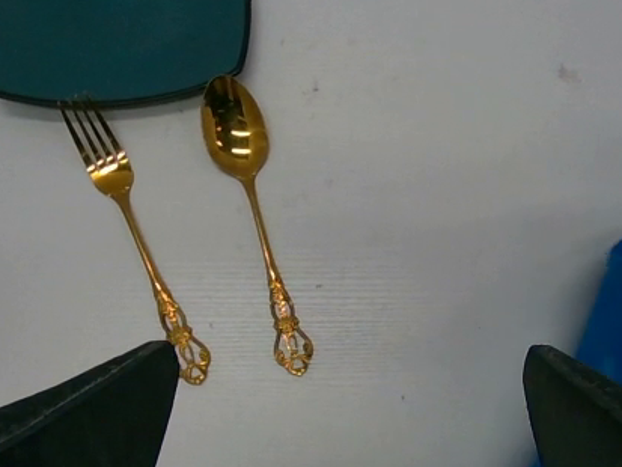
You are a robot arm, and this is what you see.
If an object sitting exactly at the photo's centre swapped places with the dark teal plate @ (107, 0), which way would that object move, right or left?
Left.
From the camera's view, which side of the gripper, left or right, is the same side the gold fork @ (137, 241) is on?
Left.
